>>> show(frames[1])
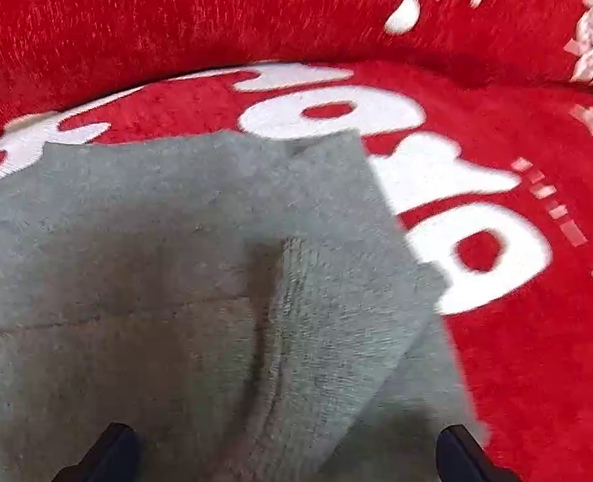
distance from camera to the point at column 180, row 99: 25.3 centimeters
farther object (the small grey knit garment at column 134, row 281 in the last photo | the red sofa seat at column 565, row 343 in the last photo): the red sofa seat
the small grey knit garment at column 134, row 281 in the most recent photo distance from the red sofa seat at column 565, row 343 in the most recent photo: 22.4 centimeters
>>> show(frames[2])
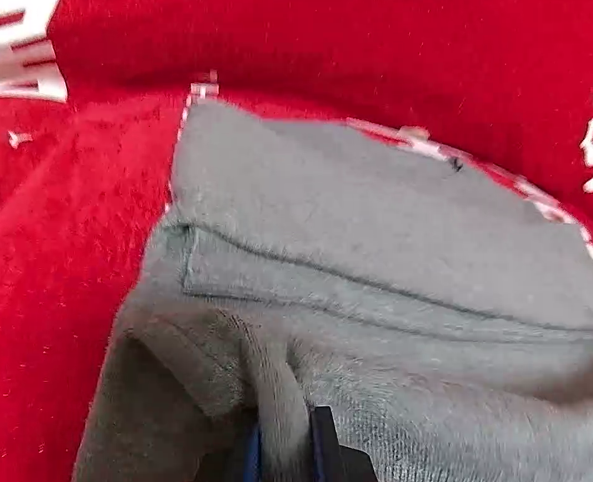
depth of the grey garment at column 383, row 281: 20.3 centimeters
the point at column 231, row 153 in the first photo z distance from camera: 19.9 centimeters
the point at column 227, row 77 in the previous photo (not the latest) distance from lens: 28.2 centimeters
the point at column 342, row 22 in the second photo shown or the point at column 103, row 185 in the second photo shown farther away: the point at column 342, row 22 in the second photo shown
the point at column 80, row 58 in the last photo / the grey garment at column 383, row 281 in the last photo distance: 40.6 centimeters
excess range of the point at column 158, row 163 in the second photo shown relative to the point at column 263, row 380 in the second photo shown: 16.2 centimeters
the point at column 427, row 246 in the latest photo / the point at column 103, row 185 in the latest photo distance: 22.3 centimeters
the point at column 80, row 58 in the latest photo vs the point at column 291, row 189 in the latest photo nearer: the point at column 291, row 189 in the latest photo
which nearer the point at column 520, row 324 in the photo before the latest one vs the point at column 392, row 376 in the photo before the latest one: the point at column 392, row 376 in the photo before the latest one
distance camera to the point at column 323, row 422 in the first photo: 11.5 centimeters
